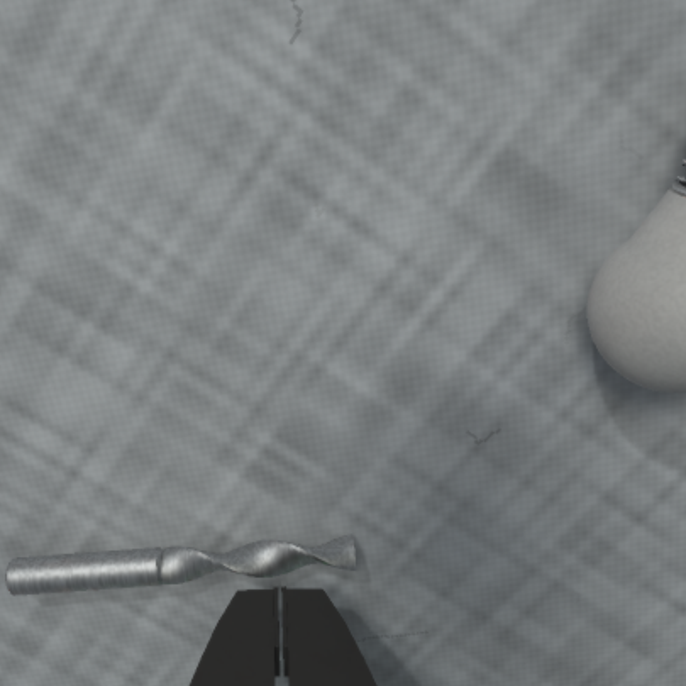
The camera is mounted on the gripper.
Centering the claw on the drill bit means moving it 1 inch to the left and 0 inches up.
Pixel (520, 585) lies roughly 2 inches from the fingertips.
